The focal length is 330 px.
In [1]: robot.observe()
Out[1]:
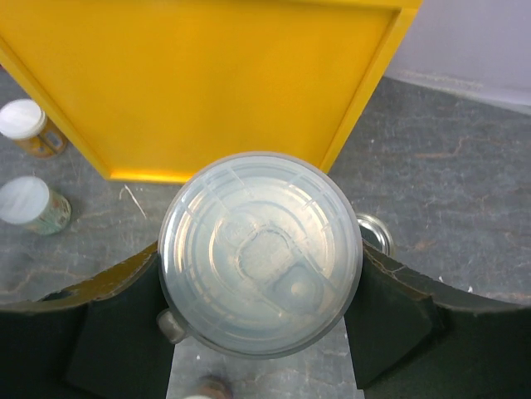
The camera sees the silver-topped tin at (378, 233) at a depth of 405mm.
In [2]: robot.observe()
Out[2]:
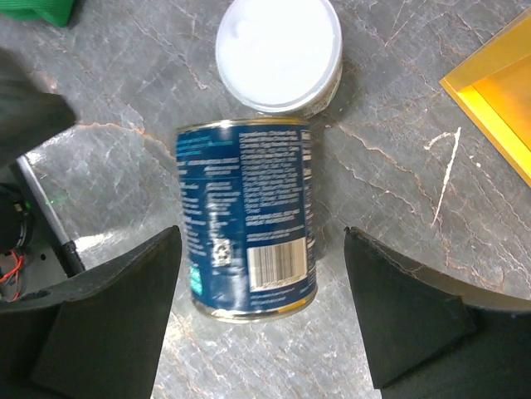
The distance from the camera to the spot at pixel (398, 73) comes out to 219mm.
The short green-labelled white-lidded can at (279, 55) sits 167mm from the camera.
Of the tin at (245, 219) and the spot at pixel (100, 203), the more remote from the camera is the spot at pixel (100, 203).
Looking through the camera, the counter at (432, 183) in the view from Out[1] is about 565mm away.
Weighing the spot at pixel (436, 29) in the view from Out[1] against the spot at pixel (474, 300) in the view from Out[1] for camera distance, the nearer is the spot at pixel (474, 300) in the view from Out[1].
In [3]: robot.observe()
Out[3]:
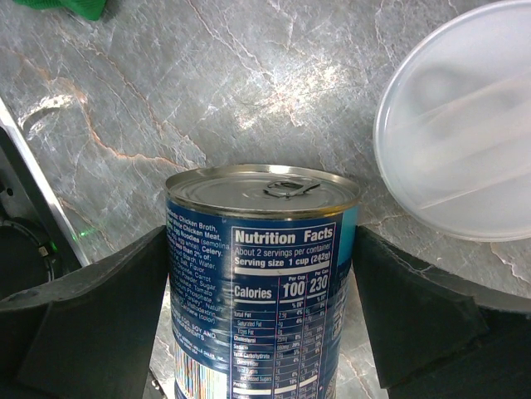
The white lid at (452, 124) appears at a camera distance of 94mm.
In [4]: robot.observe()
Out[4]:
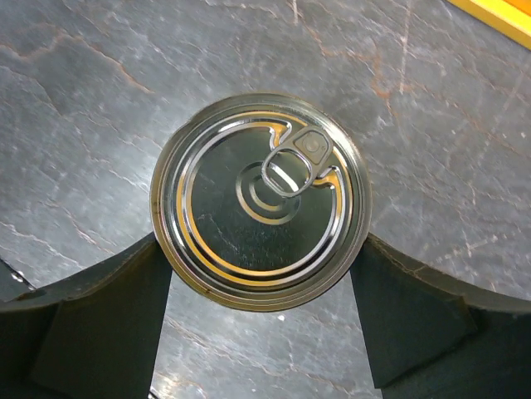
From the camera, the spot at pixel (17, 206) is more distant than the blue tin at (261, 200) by 129mm.
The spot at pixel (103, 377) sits 82mm from the camera.
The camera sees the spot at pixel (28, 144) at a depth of 249mm.
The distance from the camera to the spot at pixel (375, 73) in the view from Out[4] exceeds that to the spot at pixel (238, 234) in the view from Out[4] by 103mm.
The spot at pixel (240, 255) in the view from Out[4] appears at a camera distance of 123mm.
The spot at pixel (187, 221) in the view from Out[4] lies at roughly 125mm from the camera.
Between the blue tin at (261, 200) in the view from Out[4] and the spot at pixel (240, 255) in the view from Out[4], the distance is 23mm.
